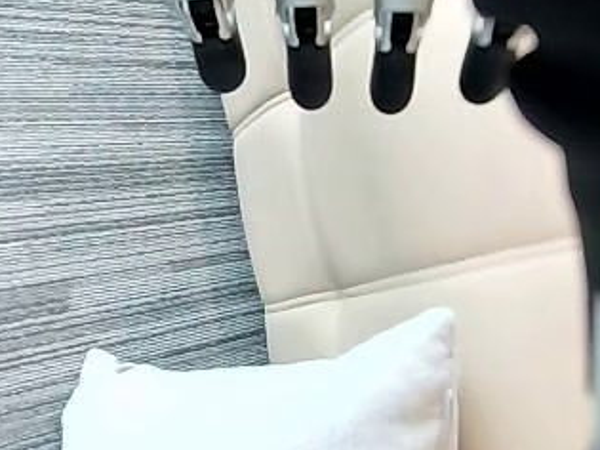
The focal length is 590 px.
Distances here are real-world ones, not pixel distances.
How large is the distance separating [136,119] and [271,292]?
23.9 cm

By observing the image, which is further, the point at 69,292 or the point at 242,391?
the point at 69,292

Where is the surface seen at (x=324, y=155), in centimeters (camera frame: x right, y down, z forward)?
(2.3, -6.4, 54.3)

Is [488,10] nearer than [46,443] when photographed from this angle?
Yes

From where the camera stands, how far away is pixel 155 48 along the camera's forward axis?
2.308 ft

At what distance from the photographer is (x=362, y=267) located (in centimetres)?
49.1

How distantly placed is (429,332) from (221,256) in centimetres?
35.9

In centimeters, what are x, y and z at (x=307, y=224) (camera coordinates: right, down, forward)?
(0.8, -0.1, 58.6)

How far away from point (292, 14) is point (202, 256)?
534mm

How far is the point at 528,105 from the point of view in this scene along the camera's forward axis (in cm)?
6.8

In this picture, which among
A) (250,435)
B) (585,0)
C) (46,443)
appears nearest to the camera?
(585,0)

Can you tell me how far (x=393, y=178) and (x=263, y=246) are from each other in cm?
25.3

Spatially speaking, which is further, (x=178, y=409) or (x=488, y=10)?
(x=178, y=409)

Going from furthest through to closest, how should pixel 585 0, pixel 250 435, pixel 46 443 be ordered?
pixel 46 443, pixel 250 435, pixel 585 0

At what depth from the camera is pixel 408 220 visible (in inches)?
17.22

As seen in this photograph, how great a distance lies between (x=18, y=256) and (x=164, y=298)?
14.0cm

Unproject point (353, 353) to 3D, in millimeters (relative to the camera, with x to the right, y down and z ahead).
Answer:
(36, 85, 399)

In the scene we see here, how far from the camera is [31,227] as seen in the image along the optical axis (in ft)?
2.111

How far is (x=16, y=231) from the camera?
2.097ft

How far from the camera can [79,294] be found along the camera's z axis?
643 millimetres

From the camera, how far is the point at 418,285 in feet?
1.420

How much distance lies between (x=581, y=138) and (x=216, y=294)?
25.10 inches

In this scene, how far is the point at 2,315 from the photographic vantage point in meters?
0.623
